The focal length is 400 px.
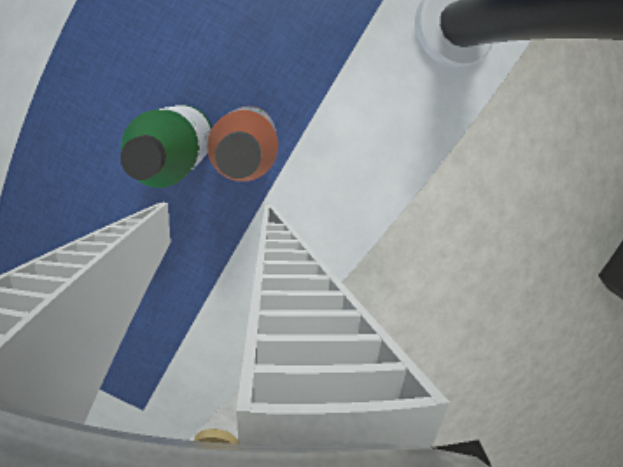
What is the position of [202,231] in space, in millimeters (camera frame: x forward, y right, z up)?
(423, -119, 1)

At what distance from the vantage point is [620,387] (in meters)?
1.928

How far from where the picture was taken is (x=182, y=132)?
0.921 ft

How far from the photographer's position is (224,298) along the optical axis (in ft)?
1.492

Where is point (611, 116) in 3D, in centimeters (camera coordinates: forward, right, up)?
(129.2, 126.8, 45.4)

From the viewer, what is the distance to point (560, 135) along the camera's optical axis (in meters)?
1.295

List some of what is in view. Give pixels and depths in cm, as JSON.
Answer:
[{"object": "bottle", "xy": [240, 146], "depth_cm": 24.8}]

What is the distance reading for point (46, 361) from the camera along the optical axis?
59 millimetres

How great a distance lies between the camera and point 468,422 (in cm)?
176.1

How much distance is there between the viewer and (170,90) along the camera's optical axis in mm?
367

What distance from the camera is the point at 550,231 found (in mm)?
1430

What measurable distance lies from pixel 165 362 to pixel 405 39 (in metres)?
0.483

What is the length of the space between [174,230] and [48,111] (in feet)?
0.654
